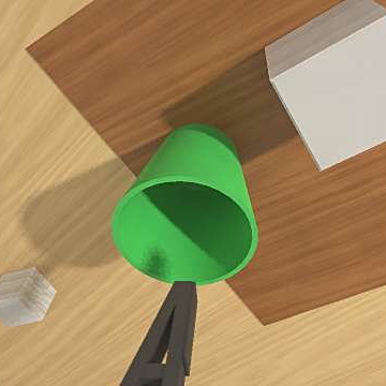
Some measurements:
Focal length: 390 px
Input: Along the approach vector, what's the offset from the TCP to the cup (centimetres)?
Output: 14.2
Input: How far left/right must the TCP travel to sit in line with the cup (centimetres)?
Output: 6.6 to the left
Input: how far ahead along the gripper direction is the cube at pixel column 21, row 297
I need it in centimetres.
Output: 14.3
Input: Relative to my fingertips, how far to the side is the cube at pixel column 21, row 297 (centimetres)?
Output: 20.8 to the left
